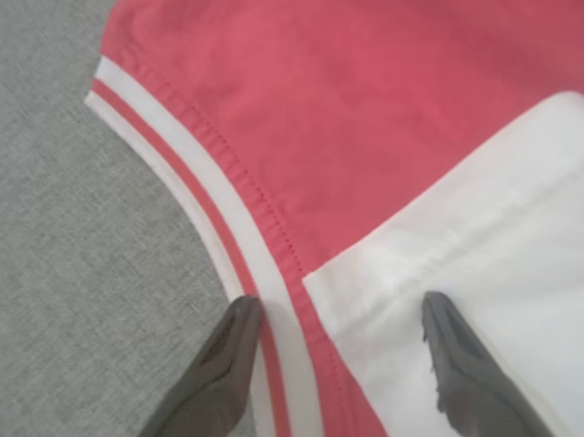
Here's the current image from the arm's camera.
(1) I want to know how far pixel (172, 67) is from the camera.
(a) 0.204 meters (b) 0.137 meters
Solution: (b) 0.137 meters
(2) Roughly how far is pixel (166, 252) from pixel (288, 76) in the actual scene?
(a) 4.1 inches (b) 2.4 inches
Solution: (b) 2.4 inches
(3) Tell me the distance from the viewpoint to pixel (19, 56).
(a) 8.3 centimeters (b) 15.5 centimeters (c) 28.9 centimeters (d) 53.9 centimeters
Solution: (b) 15.5 centimeters
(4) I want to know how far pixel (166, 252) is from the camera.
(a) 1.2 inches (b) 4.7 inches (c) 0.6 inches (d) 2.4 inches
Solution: (b) 4.7 inches
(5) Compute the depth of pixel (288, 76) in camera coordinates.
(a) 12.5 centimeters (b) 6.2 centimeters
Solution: (a) 12.5 centimeters
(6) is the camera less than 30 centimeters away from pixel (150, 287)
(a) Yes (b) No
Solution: (a) Yes
